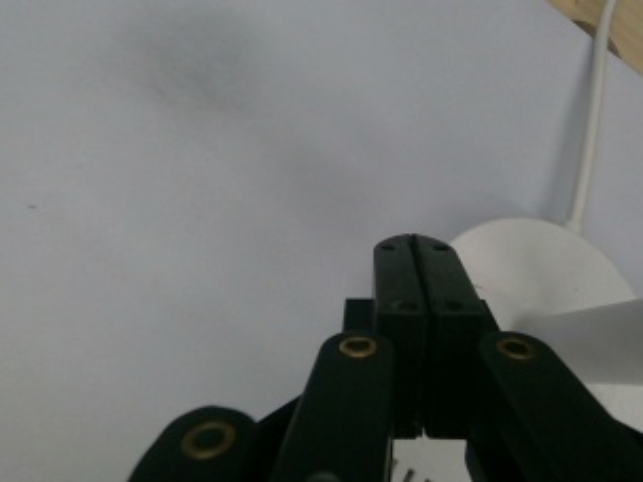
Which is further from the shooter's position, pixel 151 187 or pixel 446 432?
pixel 151 187

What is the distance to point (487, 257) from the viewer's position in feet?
0.55

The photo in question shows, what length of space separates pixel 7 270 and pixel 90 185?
0.04 m

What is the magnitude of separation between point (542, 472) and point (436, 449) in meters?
0.11

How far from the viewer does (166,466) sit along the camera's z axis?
0.05 metres

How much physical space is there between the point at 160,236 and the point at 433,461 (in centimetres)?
12.7

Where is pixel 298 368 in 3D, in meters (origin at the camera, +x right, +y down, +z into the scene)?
(-0.008, 0.048, 0.176)

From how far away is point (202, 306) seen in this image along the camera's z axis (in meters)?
0.18

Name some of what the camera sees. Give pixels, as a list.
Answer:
- white cord [597,111]

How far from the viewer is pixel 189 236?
0.18 meters

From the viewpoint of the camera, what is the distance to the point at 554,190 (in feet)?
0.69

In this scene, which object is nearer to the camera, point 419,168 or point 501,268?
point 501,268

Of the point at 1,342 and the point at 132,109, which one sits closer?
the point at 1,342

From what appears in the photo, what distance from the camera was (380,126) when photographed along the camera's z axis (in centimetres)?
20.8

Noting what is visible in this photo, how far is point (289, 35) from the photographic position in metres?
0.21

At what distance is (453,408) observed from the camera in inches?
2.96

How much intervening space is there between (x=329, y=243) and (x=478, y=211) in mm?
70

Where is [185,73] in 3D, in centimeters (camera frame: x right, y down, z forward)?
(-5.8, -7.2, 20.3)
